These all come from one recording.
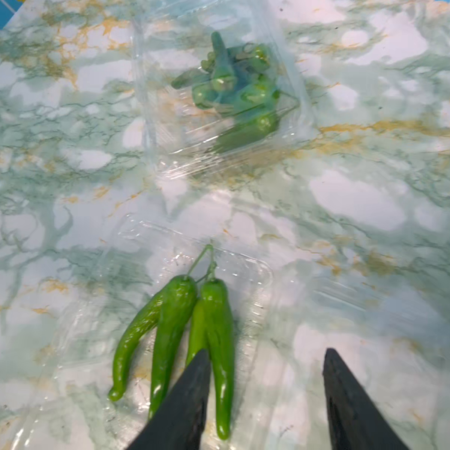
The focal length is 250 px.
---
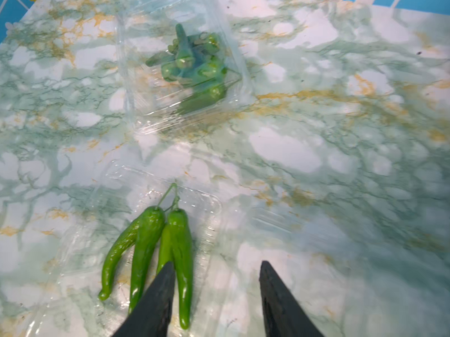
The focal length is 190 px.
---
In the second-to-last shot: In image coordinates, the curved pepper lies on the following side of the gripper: left.
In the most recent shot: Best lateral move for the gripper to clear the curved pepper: right.
